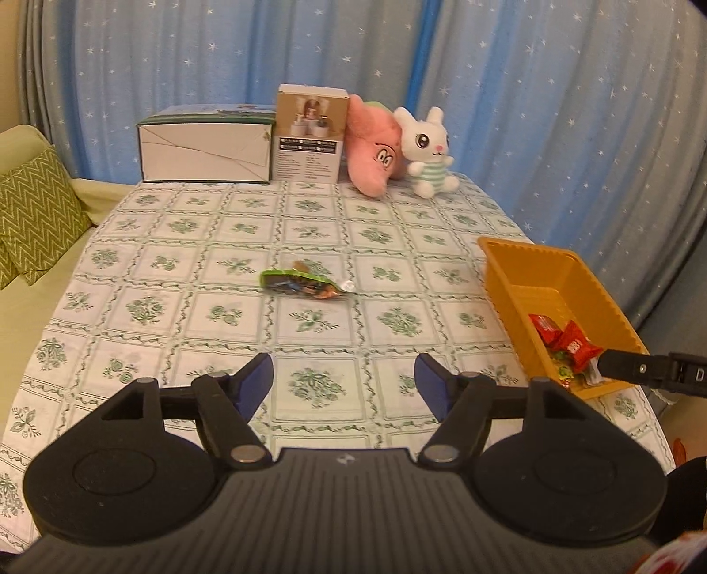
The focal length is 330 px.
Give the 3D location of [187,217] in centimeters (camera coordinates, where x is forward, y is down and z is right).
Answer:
(48.4, -10.0, -25.5)

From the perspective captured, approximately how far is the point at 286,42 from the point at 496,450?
38.12 inches

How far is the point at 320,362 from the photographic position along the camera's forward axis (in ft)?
1.07

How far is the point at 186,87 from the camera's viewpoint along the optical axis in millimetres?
785

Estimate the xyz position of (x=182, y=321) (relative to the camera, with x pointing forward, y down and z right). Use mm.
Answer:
(334, 47, -181)

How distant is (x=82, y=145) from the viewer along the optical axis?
92.4 centimetres

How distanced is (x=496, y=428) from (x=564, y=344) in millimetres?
160

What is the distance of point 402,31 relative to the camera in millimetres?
609

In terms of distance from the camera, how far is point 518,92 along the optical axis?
0.72 meters

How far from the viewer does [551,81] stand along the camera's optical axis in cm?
66.9

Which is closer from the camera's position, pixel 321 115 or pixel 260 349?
pixel 260 349

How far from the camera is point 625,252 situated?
0.89 m

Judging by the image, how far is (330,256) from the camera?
1.516 feet

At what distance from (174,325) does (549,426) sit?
356mm

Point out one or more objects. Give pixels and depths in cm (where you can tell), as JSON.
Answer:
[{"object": "brown carton", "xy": [309, 133], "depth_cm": 58.1}, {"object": "white bunny plush", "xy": [427, 152], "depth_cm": 60.6}, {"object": "green snack packet", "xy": [303, 285], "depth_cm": 38.1}, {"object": "green zigzag cushion", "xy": [33, 217]}, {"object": "white box", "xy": [206, 150], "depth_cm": 55.2}, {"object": "pink plush", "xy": [374, 152], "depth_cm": 62.1}]

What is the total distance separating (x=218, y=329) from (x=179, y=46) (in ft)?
2.95

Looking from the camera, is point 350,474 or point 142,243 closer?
point 350,474
